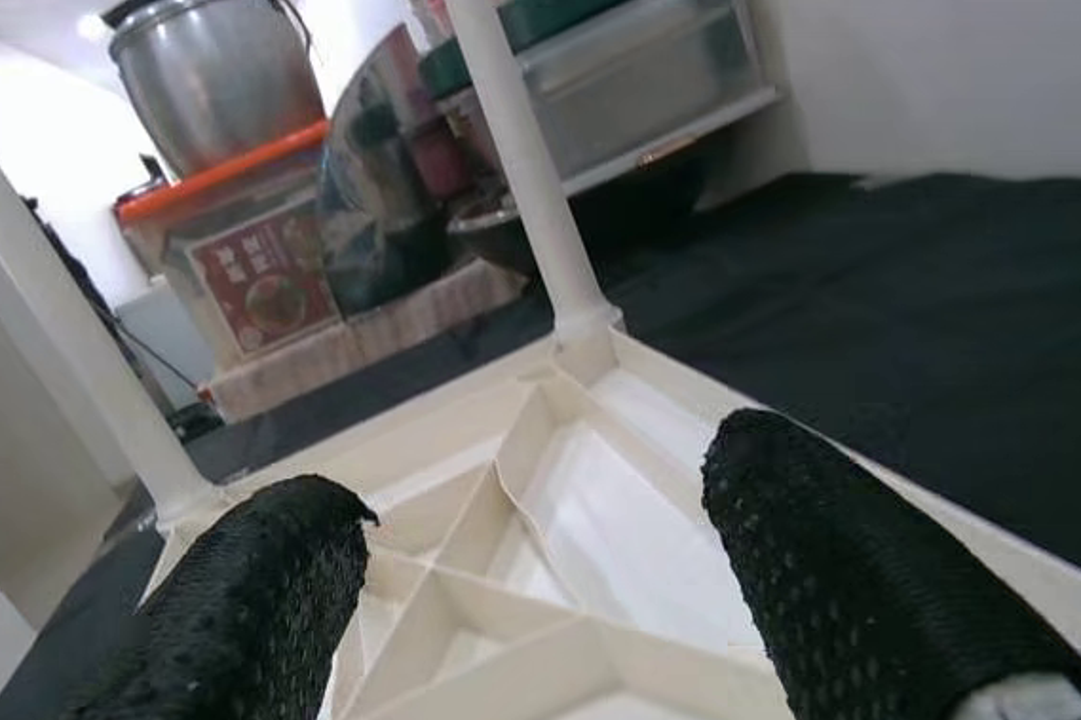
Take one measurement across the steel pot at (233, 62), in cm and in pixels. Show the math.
Physical size ≈ 27.1 cm
Opposite edges: (134, 104), (300, 35)
Size in pixels = √((300 − 134)² + (104 − 35)²) = 180 px
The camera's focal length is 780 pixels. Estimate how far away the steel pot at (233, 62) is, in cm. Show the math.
Depth = focal length × physical size ÷ size in pixels = 780 × 27.1 ÷ 180 = 117.4 cm
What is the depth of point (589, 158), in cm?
84.0
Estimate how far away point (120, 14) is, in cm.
110.9
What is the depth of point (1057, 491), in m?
0.296
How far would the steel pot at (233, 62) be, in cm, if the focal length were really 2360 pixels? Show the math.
Depth = focal length × physical size ÷ size in pixels = 2360 × 27.1 ÷ 180 = 355.3 cm
